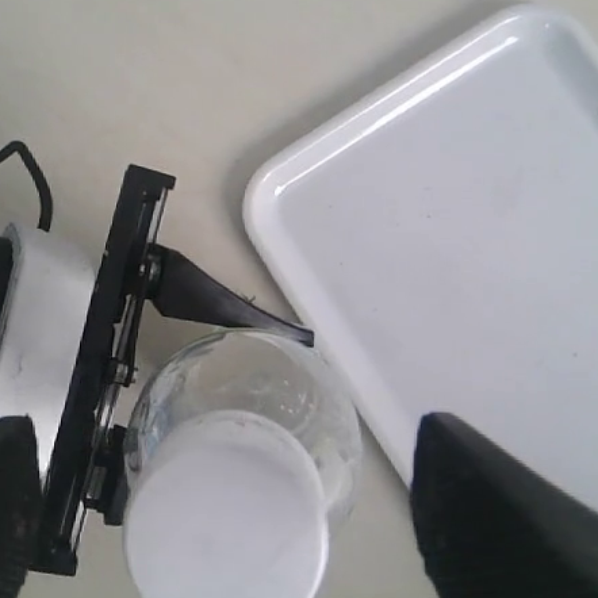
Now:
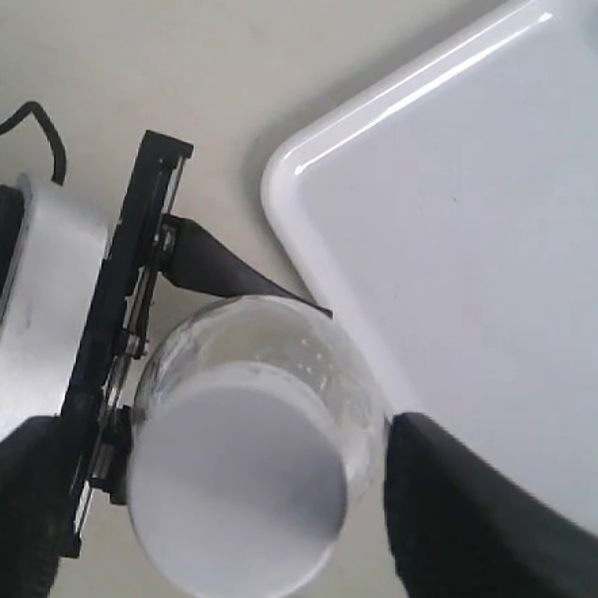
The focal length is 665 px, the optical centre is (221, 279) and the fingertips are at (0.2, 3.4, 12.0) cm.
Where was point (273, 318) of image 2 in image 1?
[256, 357]
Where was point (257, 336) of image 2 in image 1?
[242, 373]
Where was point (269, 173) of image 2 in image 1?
[250, 194]
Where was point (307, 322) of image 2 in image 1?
[289, 359]
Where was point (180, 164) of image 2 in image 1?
[163, 195]
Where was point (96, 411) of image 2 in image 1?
[88, 436]
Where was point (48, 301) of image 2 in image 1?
[38, 345]
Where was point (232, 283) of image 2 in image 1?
[216, 309]
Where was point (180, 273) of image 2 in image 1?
[166, 303]
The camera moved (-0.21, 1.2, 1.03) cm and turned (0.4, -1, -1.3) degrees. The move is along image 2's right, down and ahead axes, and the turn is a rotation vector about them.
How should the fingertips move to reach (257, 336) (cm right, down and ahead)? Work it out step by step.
In image 1: (242, 373)
Lens distortion: small
With the camera's turn undone = (242, 373) rotated by (-0.4, 1, 1.3) degrees = (251, 378)
Shift in y = 378 − 336 = 42 px
Pixels from centre = 378 − 279 = 99 px
Depth = (focal length × move down − pixels from centre × move ahead) ÷ shift = (665 × 1.2 − 99 × 1.03) ÷ 42 = (798 − 101.97) ÷ 42 = 696.03 ÷ 42 = 16.6 cm
Right of the camera = (x − centre x) × depth ÷ focal length = (257 − 221) × 16.6 ÷ 665 = 0.9 cm
Down from the camera = (y − centre y) × depth ÷ focal length = (336 − 279) × 16.6 ÷ 665 = 1.4 cm
Offset = (right, down, depth) − fingertips = (0.9, 1.4, 16.6) − (0.2, 3.4, 12.0) = (0.7, -2.0, 4.6) cm
Is that point where the fingertips would close? no
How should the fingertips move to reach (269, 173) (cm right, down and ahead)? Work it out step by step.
In image 1: (250, 194)
Lens distortion: small
With the camera's turn undone = (250, 194) rotated by (-0.4, 1, 1.3) degrees = (263, 199)
Shift in y = 199 − 173 = 26 px
Pixels from centre = 199 − 279 = -80 px
Depth = (focal length × move down − pixels from centre × move ahead) ÷ shift = (665 × 1.2 − (-80) × 1.03) ÷ 26 = (798 − (-82.4)) ÷ 26 = 880.4 ÷ 26 = 33.9 cm
Right of the camera = (x − centre x) × depth ÷ focal length = (269 − 221) × 33.9 ÷ 665 = 2.4 cm
Down from the camera = (y − centre y) × depth ÷ focal length = (173 − 279) × 33.9 ÷ 665 = -5.4 cm
Offset = (right, down, depth) − fingertips = (2.4, -5.4, 33.9) − (0.2, 3.4, 12.0) = (2.2, -8.8, 21.9) cm
Is that point where the fingertips would close? no
